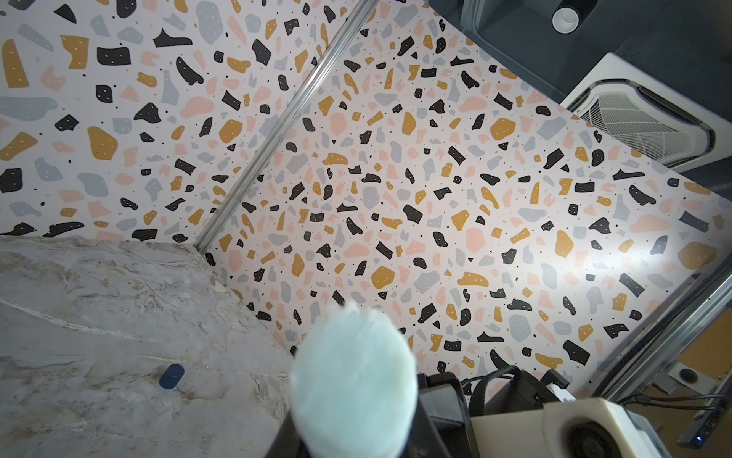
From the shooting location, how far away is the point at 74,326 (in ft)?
1.247

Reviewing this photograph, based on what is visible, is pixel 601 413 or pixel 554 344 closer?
pixel 601 413

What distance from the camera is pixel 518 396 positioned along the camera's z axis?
20.6cm

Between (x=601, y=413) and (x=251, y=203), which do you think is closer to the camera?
(x=601, y=413)

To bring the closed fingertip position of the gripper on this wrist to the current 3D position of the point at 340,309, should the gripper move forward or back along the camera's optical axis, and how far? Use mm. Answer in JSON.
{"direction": "back", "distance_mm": 34}

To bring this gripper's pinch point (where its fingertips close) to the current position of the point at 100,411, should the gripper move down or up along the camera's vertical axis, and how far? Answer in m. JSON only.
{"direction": "down", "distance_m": 0.151}

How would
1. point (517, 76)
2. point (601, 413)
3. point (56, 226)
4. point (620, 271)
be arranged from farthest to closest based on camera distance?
point (517, 76) → point (620, 271) → point (56, 226) → point (601, 413)

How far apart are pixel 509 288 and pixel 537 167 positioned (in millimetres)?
306

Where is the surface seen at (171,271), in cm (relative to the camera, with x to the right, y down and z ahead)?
(-45.0, 6.6, 61.0)

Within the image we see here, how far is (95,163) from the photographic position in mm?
472

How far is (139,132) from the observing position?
49.8cm

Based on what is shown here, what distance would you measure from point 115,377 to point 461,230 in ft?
2.407

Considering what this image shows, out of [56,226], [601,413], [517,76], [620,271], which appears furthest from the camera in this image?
[517,76]

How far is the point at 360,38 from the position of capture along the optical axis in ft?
2.438

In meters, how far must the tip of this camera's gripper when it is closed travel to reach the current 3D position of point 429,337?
0.644

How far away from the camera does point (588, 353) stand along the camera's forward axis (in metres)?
0.605

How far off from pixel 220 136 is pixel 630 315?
105.7 centimetres

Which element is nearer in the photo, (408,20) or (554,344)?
(554,344)

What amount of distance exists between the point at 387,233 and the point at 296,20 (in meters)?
0.534

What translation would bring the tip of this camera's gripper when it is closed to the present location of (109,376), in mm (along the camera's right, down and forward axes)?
(-356, 126, 267)

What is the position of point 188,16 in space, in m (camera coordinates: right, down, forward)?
(-0.301, -0.366, 0.447)

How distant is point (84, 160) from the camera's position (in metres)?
0.457

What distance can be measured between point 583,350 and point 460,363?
284mm

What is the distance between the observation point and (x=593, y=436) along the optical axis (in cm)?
11.3

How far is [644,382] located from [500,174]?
53.0cm

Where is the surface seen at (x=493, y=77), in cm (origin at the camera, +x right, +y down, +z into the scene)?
(36.5, -42.1, 70.4)

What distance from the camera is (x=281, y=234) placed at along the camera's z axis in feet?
2.538
